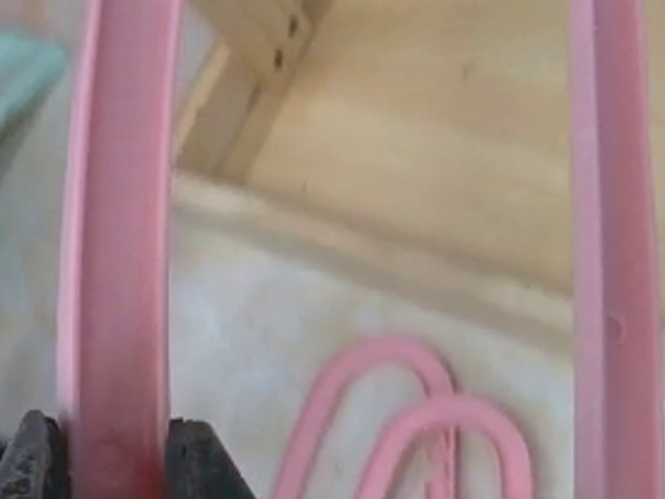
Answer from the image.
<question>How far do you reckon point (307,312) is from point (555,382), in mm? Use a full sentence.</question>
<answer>Going straight from point (307,312) to point (555,382) covers 138 mm.</answer>
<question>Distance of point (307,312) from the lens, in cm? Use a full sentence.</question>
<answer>The camera is separated from point (307,312) by 59.2 cm.</answer>
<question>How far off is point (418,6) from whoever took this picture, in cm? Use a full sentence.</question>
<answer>Point (418,6) sits 64.2 cm from the camera.</answer>
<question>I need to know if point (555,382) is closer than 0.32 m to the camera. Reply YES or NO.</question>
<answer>NO</answer>
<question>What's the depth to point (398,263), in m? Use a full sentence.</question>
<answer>The camera sees point (398,263) at a depth of 0.531 m.</answer>
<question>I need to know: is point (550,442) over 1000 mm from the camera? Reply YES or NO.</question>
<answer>NO</answer>
